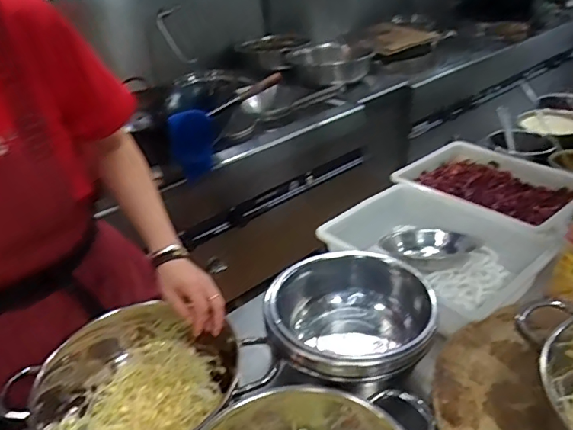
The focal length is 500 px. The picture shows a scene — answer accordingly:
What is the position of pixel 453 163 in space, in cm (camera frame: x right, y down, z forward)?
(45.2, -13.9, 134.8)

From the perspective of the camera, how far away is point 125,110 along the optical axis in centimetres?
74.6

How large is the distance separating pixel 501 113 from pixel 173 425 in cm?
128.2

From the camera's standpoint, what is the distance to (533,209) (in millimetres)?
1212

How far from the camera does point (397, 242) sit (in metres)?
1.045

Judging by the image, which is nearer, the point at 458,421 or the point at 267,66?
the point at 458,421

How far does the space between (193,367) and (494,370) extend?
1.486 ft

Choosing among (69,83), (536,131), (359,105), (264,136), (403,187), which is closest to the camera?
(69,83)

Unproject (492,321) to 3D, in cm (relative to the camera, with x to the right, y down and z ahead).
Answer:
(32.1, 16.6, 77.7)

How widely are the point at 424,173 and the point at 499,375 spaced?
70.2cm

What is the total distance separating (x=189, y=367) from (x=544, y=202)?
35.63 inches

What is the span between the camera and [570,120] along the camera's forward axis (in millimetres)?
1638

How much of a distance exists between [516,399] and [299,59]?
2.021m

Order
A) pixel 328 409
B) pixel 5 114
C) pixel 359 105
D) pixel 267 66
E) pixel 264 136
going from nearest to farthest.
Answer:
pixel 5 114, pixel 328 409, pixel 264 136, pixel 359 105, pixel 267 66

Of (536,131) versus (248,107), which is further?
(248,107)

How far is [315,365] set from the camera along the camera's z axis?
0.692 m

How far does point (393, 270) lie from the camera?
0.854 m

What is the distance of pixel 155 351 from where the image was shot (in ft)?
2.837

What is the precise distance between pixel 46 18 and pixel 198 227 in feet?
3.657

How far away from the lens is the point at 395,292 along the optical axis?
85.0 centimetres

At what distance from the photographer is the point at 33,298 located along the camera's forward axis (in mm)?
749

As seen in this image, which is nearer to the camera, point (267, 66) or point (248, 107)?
point (248, 107)

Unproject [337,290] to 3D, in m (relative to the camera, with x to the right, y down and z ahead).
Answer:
(0.087, 0.128, 0.840)
